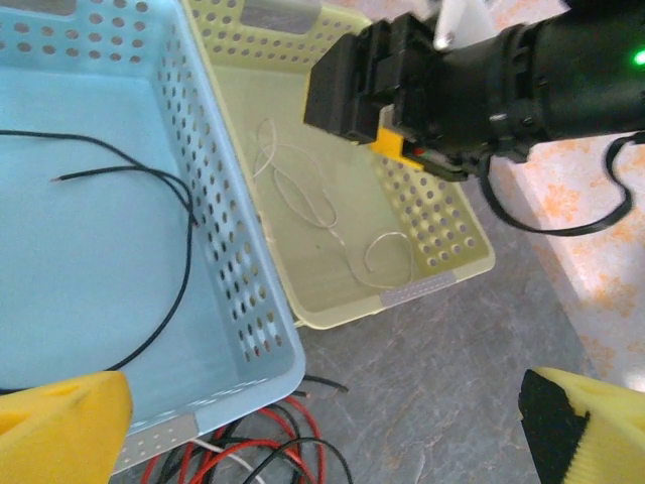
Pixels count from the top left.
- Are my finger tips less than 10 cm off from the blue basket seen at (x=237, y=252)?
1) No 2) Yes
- 1)
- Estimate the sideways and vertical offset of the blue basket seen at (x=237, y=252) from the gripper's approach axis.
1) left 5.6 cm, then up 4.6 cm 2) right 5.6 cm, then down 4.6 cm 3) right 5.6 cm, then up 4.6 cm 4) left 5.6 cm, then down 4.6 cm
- 4)
